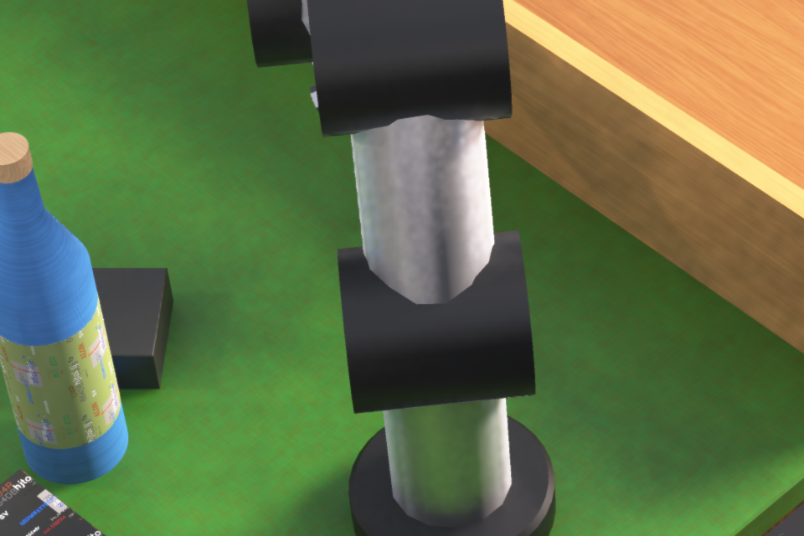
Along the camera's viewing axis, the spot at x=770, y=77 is 3.5 metres out.
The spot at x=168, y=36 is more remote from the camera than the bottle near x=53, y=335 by 0.4 metres.
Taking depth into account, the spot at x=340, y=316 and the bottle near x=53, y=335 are 0.3 metres apart.
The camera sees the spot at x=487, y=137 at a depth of 2.3 metres.
